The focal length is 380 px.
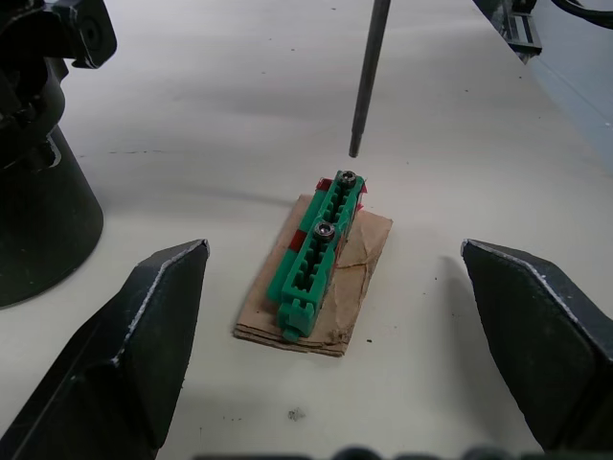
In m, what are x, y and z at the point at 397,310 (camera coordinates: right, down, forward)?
(0.024, 0.021, 0.100)

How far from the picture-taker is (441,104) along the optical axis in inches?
6.67

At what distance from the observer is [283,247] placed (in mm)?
108

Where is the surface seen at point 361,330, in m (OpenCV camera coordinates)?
(0.014, 0.025, 0.096)

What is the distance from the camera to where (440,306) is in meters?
0.101

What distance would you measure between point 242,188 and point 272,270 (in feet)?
0.124

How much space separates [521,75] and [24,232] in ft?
0.723

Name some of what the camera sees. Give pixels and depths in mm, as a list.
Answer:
- small green block (316,251): 95 mm

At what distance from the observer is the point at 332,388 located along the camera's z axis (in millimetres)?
86

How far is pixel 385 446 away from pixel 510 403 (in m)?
0.030

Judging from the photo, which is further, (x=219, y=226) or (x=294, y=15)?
(x=294, y=15)

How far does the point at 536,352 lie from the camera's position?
0.230 feet

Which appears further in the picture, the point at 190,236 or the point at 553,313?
the point at 190,236

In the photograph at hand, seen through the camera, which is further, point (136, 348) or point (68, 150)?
point (68, 150)

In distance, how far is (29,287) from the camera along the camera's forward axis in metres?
0.094

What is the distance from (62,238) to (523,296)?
0.348 feet

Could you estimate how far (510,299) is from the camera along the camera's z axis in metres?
0.079

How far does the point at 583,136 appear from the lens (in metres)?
0.157
